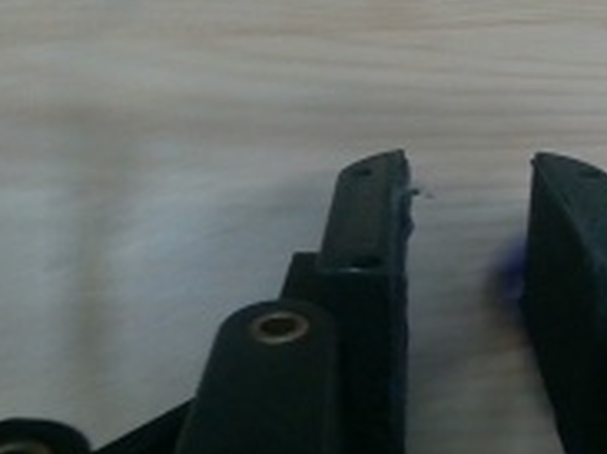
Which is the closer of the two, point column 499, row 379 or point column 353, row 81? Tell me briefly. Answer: I'd say point column 499, row 379.
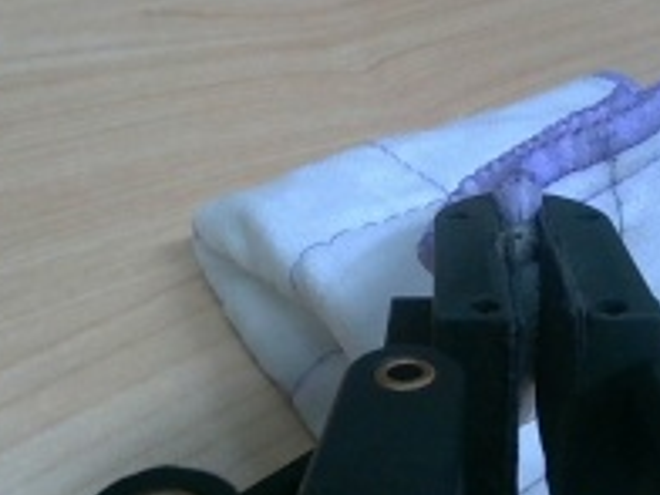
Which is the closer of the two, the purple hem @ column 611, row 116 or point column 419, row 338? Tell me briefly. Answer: I'd say point column 419, row 338.
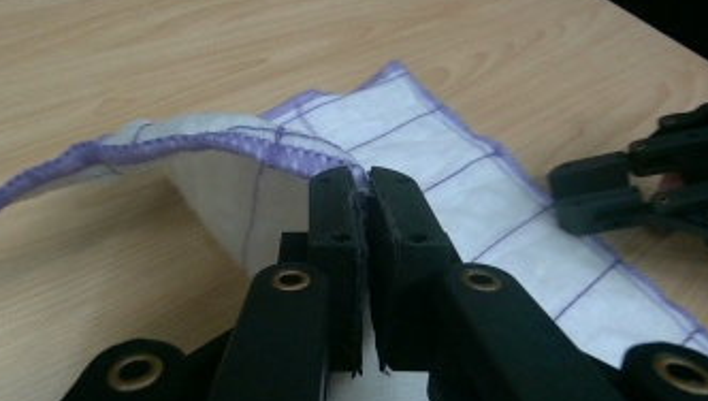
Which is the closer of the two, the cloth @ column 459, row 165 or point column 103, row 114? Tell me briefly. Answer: I'd say point column 103, row 114.
